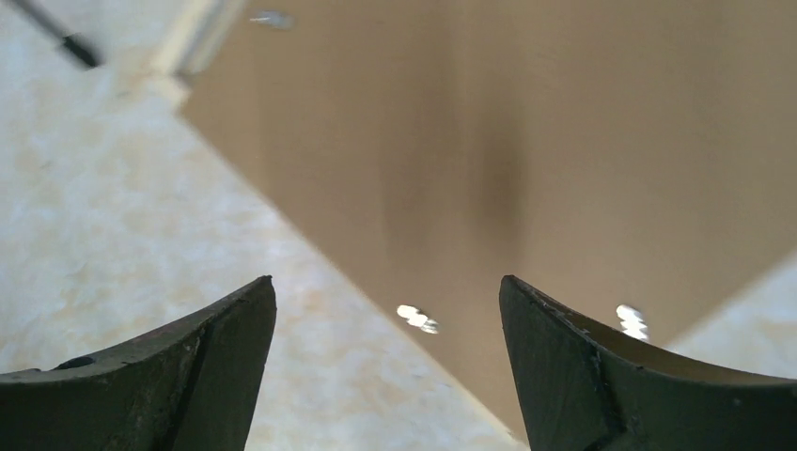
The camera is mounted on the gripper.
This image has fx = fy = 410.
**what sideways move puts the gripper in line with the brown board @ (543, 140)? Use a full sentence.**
Laterally, the brown board @ (543, 140) lies away from the gripper tips by 3.3 in to the right.

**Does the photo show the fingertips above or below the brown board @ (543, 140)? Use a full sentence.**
The fingertips appear below the brown board @ (543, 140) in the photo.

